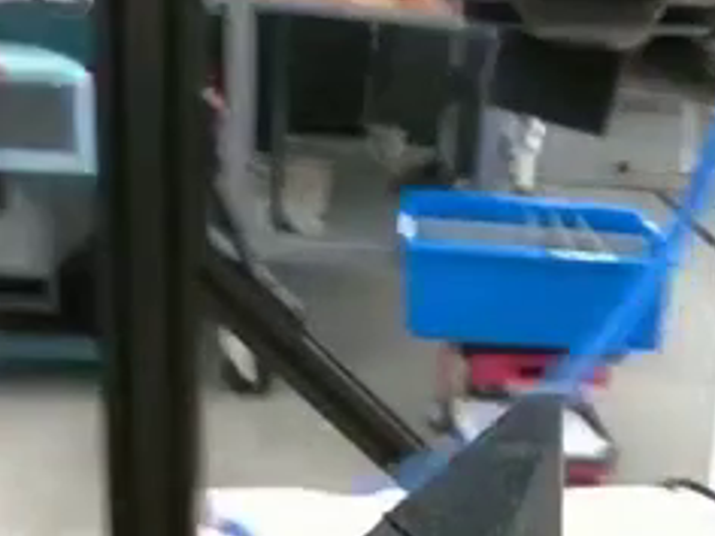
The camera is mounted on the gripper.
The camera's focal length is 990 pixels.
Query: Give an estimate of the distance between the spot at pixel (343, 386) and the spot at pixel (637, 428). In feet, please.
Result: 6.4 feet.
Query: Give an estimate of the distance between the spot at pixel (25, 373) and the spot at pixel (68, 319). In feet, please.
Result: 0.5 feet.
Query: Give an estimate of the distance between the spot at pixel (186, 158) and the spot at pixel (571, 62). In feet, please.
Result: 0.7 feet.
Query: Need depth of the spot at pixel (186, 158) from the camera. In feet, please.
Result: 1.4 feet.
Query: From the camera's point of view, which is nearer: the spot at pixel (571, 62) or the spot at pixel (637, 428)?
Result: The spot at pixel (571, 62).
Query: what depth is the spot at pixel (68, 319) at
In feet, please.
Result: 8.2 feet.
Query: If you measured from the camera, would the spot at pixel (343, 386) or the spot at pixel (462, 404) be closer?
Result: The spot at pixel (343, 386).
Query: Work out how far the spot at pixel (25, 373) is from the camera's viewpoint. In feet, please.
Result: 8.2 feet.
